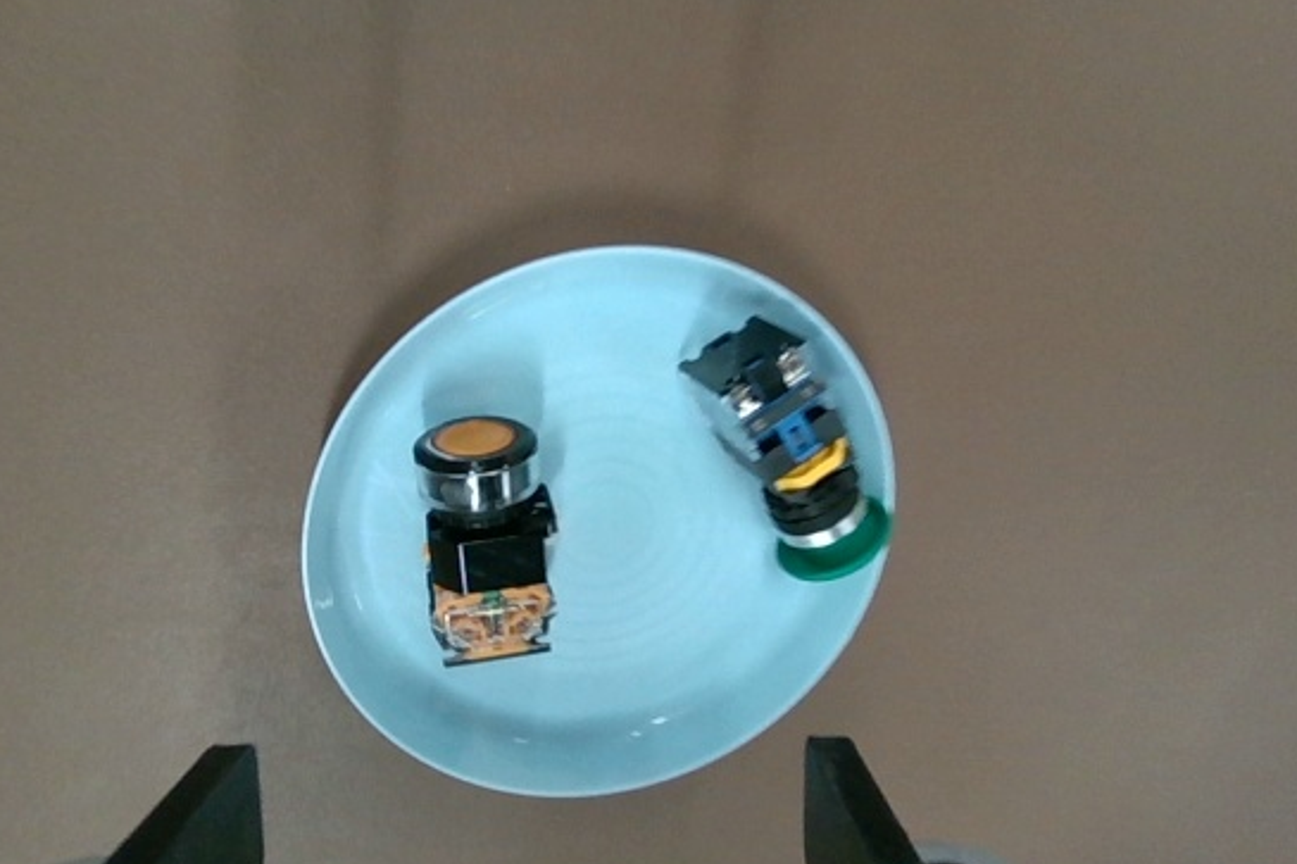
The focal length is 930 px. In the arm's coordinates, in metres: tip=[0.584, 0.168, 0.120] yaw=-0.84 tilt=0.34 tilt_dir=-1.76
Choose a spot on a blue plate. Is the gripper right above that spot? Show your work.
Blue plate: at (686, 639)
Spot straight below the gripper: (482, 515)
Offset right in the image: about 0.070 m
Offset up in the image: about -0.072 m
Image right, in the arm's axes = (cos(yaw), sin(yaw)) = (cos(-0.84), sin(-0.84)) = (0.667, -0.745)
Image up, in the arm's axes = (-sin(yaw), cos(yaw)) = (0.745, 0.667)
Move = offset right * image right + offset up * image up = 0.070 * (0.667, -0.745) + (-0.072) * (0.745, 0.667) = (-0.007, -0.100) m
Target = tip + move = (0.584, 0.168) + (-0.007, -0.100) = (0.577, 0.068) m
Distance to move = sqrt((-0.007)^2 + (-0.100)^2) = 0.100 m
Lined up (within 0.02 m)? 0.100 >= 0.02, so no
